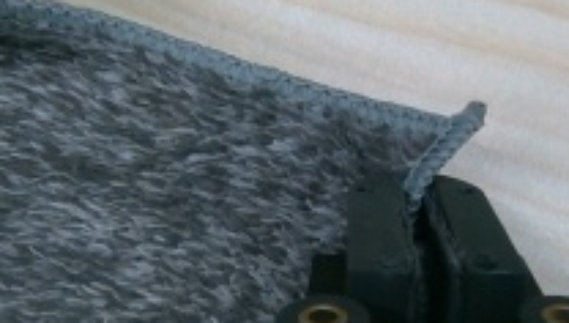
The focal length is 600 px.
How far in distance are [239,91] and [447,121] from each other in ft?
0.12

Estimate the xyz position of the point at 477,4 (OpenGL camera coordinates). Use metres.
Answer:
(0.044, 0.036, -0.133)

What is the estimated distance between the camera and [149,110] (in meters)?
0.11

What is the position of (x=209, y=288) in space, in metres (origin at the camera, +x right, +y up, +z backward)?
(-0.011, -0.020, -0.095)

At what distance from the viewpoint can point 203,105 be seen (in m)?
0.11

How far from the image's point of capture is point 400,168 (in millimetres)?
96

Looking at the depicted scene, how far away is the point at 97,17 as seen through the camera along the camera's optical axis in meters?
0.12

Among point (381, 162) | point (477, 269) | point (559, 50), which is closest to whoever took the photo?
point (477, 269)

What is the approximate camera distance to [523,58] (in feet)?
0.41

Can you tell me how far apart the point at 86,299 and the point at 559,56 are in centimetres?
10.4

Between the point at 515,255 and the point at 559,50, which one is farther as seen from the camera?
the point at 559,50

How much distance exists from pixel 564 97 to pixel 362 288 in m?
0.07

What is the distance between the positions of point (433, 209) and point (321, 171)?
20 millimetres

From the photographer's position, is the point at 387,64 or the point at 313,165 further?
the point at 387,64

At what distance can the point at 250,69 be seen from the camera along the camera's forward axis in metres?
0.11

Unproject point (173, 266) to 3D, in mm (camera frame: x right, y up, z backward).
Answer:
(-17, -17, -97)

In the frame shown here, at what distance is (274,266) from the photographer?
9.4 centimetres

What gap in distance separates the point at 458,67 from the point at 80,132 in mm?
78

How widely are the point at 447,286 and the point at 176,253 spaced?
0.04 meters

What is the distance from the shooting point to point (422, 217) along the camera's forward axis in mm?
90

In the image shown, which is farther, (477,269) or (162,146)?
(162,146)

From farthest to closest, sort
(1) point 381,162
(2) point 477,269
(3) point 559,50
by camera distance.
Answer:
(3) point 559,50 → (1) point 381,162 → (2) point 477,269

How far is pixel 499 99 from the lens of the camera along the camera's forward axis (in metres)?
0.12
